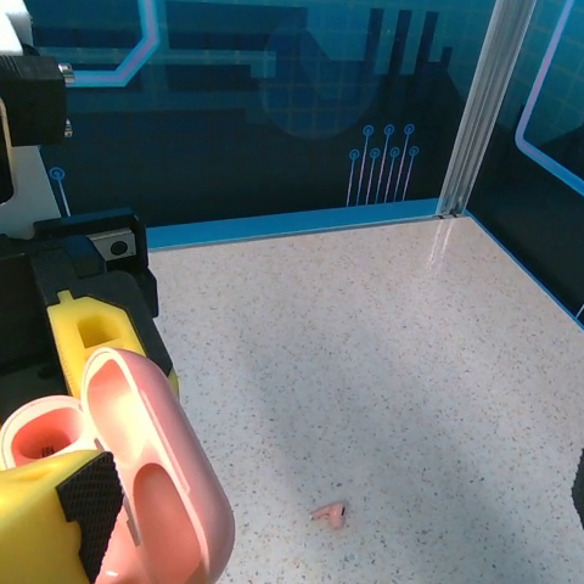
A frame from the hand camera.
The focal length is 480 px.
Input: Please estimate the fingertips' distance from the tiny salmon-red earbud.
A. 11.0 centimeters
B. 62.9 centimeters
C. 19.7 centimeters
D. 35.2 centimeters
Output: D. 35.2 centimeters
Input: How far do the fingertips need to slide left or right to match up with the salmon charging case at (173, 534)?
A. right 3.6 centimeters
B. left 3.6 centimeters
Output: B. left 3.6 centimeters
